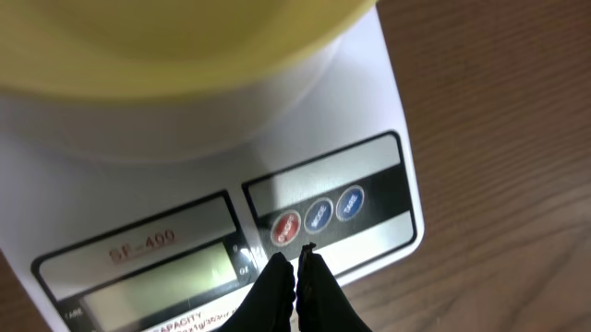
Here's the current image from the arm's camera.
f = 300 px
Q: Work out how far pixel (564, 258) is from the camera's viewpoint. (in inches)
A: It's about 7.3 in away.
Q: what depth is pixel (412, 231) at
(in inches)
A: It's roughly 5.4 in from the lens.
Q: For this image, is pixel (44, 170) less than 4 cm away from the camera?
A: no
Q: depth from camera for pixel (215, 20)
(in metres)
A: Around 0.090 m.
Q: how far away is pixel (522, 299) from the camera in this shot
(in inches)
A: About 7.1 in.
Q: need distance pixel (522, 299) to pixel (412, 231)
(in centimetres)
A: That's roughly 10.6 cm.
